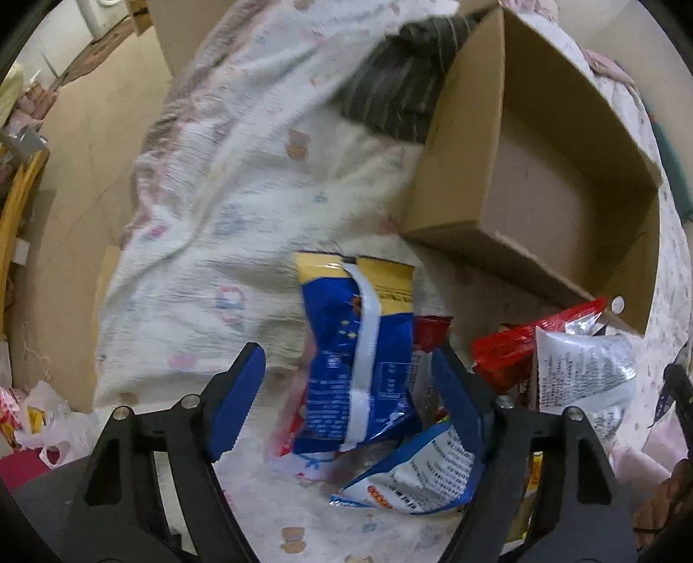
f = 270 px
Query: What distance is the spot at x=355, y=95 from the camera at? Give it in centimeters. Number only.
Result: 18.0
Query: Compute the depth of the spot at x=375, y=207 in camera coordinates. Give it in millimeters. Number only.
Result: 183
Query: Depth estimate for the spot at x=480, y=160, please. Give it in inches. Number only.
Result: 4.0
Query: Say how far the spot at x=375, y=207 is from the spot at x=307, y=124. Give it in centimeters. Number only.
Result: 9.2
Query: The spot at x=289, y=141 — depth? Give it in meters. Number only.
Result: 0.184
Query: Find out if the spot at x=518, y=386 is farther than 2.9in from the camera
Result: yes
